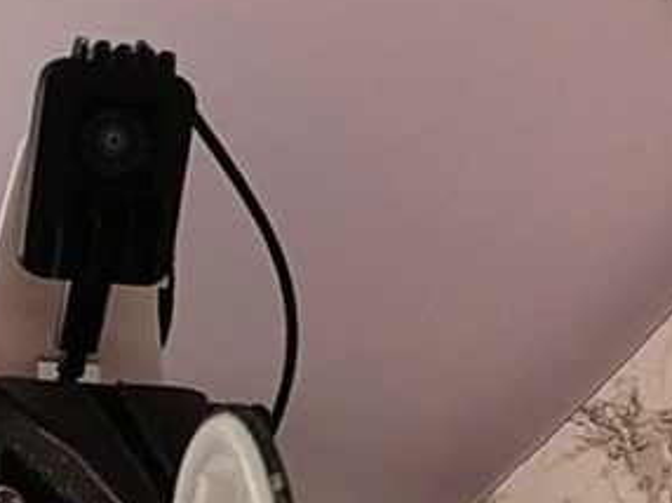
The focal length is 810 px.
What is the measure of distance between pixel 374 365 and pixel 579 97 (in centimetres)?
31.0

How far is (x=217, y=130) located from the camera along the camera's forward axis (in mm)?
667

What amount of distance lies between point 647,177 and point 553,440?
27.2 centimetres

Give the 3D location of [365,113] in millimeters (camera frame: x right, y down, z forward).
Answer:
(26, -117, 688)

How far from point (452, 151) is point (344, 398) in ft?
0.773

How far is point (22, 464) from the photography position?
5.69 inches

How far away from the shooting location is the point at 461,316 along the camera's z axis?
0.717m

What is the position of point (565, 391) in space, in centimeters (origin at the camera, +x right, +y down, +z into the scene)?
(21.7, 12.8, 73.6)

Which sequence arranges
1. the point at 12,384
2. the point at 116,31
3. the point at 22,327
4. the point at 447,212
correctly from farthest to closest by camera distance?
the point at 447,212
the point at 116,31
the point at 22,327
the point at 12,384

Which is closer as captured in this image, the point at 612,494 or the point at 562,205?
the point at 612,494

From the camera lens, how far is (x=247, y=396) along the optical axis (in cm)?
68.9

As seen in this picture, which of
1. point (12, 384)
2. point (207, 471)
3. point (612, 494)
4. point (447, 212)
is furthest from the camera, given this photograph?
point (447, 212)

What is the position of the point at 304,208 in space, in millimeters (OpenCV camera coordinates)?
(-27, -37, 685)

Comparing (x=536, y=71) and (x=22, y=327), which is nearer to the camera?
(x=22, y=327)

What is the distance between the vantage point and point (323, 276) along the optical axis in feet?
2.271

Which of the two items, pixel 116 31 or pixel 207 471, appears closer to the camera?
pixel 207 471

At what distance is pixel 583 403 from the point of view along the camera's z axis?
2.355 feet

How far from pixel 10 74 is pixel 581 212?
0.520 meters

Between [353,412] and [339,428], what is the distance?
0.063ft

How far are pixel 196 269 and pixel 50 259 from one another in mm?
498

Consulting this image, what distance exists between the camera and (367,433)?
0.710 metres

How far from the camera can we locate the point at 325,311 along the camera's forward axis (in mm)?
695

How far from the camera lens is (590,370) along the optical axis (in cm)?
73.3
